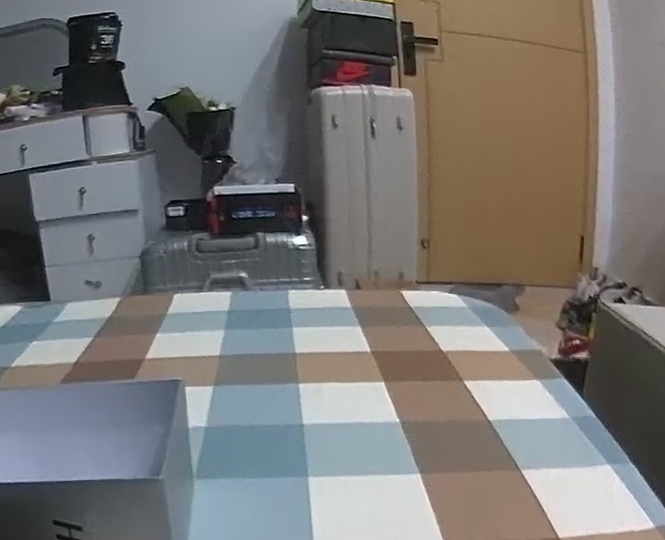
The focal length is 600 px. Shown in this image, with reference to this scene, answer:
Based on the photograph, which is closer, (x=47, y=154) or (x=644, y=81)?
(x=47, y=154)

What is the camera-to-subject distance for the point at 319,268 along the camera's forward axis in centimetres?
182.3

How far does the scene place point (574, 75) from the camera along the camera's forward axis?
7.445 feet

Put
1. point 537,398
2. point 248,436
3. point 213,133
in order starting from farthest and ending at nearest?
point 213,133
point 537,398
point 248,436

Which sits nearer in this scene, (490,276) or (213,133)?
(213,133)

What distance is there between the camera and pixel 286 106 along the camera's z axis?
2.18 metres

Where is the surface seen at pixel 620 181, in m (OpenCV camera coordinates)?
(1.217, -0.442, 2.311)

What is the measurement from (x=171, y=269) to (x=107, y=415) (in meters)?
1.30

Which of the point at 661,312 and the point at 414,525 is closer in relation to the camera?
the point at 414,525

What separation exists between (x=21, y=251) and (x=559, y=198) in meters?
2.09

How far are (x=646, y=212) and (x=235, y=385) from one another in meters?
2.18

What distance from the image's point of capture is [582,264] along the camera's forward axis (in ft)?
8.03

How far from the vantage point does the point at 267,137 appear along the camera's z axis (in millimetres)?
2198

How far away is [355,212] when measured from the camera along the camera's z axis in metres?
1.77

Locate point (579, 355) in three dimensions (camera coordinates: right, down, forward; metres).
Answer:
(0.617, 0.172, 1.390)

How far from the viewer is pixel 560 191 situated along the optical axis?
237.9cm

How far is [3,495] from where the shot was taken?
191 mm

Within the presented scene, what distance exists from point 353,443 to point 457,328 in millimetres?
245

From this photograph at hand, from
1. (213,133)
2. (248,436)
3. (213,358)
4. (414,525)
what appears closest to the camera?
(414,525)

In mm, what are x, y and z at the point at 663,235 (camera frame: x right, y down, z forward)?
(1252, -214, 2022)

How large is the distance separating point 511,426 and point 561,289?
2213 mm

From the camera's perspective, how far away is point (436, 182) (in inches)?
91.38

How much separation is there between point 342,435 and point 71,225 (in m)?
1.60
